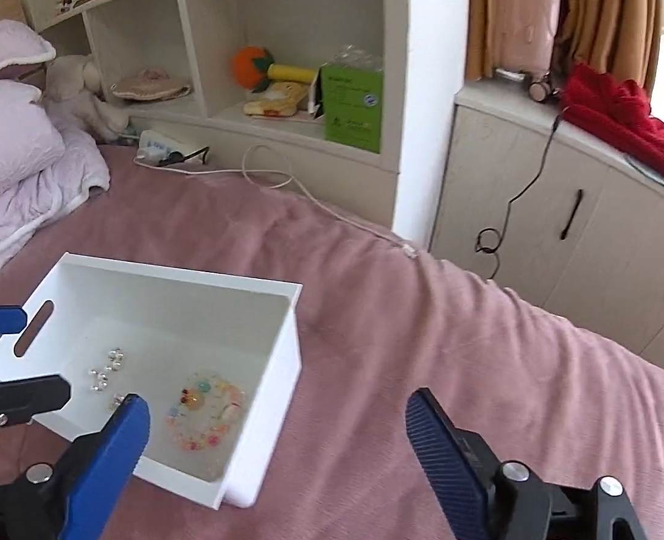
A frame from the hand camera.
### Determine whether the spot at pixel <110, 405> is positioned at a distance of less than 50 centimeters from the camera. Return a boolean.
true

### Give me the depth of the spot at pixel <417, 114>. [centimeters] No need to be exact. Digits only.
50

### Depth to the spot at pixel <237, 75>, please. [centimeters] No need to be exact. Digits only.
59

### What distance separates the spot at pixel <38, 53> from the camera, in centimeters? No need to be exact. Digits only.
42

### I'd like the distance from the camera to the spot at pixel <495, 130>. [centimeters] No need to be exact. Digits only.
70

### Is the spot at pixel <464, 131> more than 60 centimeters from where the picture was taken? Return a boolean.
true

